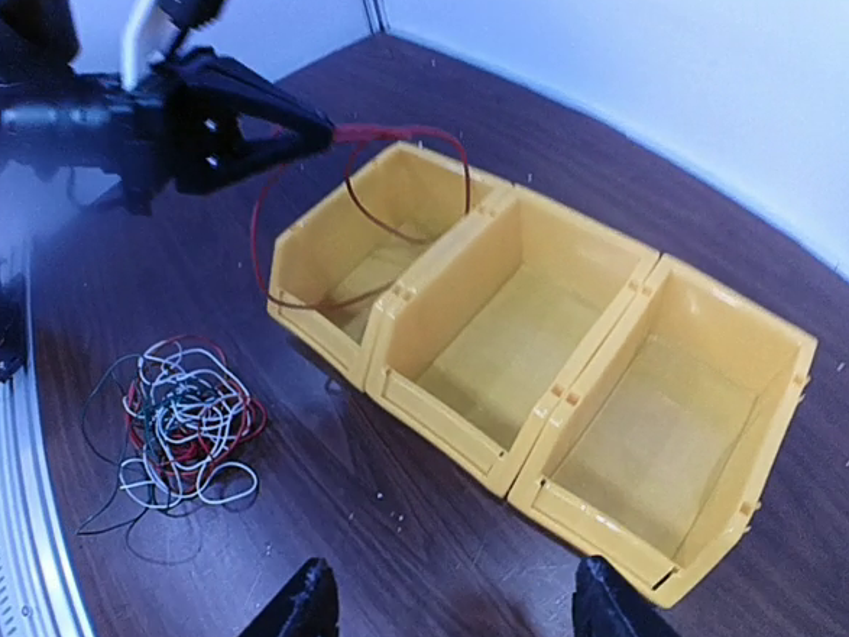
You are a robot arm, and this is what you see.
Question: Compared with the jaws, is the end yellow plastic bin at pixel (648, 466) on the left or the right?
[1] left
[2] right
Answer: [2] right

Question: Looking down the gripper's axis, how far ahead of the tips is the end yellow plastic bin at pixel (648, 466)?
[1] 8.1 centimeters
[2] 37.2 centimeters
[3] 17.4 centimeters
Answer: [3] 17.4 centimeters

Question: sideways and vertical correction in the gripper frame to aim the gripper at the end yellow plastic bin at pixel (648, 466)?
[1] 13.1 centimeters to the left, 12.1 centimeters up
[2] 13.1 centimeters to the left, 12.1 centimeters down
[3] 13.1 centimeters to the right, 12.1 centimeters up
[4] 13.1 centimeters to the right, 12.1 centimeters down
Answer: [4] 13.1 centimeters to the right, 12.1 centimeters down

